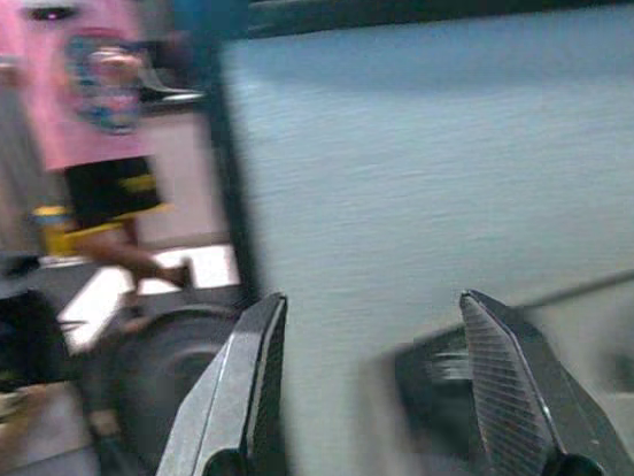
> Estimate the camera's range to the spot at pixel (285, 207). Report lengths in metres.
0.413 metres
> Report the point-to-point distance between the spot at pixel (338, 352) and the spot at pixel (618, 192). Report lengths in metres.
0.299 metres
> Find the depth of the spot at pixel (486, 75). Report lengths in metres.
0.386 metres
